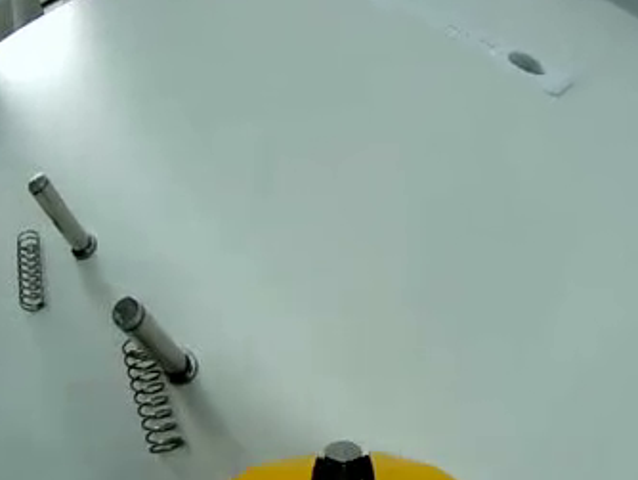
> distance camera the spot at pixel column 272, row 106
10.9 inches or so.
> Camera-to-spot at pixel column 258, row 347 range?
6.9 inches or so.
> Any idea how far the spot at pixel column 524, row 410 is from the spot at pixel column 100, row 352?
Looks like 7.9 inches.
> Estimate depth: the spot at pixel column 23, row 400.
It's roughly 6.1 inches from the lens.
